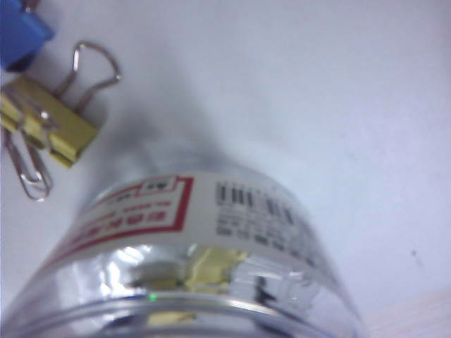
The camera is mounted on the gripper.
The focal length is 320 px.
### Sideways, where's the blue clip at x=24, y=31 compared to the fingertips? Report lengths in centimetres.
Left: 4.4 cm

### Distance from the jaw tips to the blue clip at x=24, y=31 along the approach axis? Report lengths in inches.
1.0 in

